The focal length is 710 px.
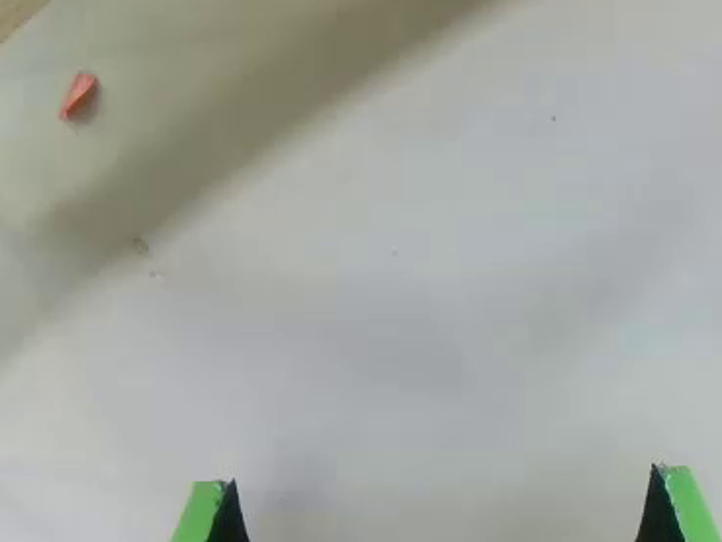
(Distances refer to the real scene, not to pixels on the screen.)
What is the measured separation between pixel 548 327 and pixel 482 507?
0.217ft

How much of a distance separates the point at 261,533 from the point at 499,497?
0.09m

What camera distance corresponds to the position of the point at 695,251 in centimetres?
22.5

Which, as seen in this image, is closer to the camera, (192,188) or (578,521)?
(578,521)

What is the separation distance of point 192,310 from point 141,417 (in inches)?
1.86

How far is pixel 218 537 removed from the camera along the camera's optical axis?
0.407 feet

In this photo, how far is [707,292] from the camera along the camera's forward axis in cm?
22.2

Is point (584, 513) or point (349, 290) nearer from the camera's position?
point (584, 513)

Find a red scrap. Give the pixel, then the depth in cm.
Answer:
[79, 94], 28.7 cm

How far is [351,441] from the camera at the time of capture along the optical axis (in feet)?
0.80

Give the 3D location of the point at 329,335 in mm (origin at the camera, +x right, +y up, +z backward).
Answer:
(-11, -23, -250)

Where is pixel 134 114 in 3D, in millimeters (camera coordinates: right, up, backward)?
(-95, 65, -281)

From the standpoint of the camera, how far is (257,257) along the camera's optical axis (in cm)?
26.0

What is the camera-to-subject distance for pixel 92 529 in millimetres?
264

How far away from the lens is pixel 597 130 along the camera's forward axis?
237mm

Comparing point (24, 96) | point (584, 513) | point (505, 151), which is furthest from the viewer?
point (24, 96)

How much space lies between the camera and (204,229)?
0.874 feet

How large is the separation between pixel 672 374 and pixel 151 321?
0.19 metres
